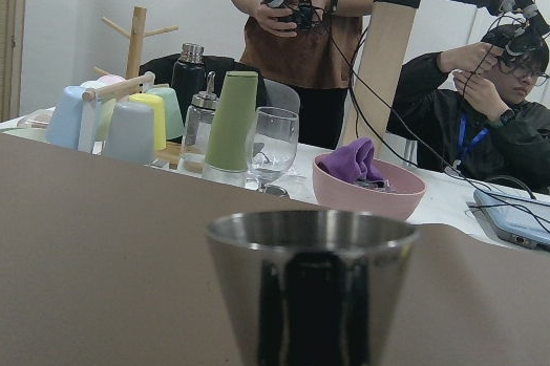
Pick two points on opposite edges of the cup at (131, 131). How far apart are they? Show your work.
Real span ~ 6.3 cm
Edge pixels: (110, 126), (153, 136)
Span in the image = sqrt((153 - 110)**2 + (136 - 126)**2) = 44 px
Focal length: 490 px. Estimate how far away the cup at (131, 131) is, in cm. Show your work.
Distance from the camera = focal length * real span / span in the image = 490 * 6.3 / 44 = 70.2 cm
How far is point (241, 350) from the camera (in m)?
0.165
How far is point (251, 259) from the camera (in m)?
0.149
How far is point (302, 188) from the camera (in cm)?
96.4
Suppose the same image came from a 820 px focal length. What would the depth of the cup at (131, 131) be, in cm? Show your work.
Distance from the camera = focal length * real span / span in the image = 820 * 6.3 / 44 = 117.4 cm
